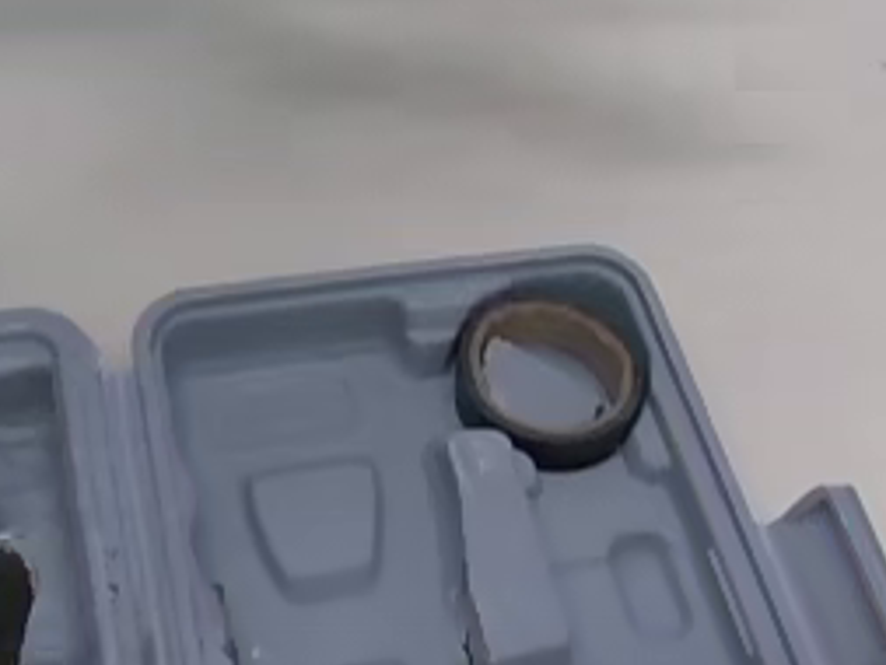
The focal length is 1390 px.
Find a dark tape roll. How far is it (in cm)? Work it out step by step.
Location: (534, 323)
Edges: (460, 329), (633, 428)
Span in the image = √((633 - 460)² + (428 - 329)²) = 199 px
True span ≈ 4.4 cm
Distance = focal length · true span / span in the image = 1390 · 4.4 / 199 = 30.7 cm
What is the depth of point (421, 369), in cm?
31.2
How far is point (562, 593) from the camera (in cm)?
28.4
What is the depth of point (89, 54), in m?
0.368
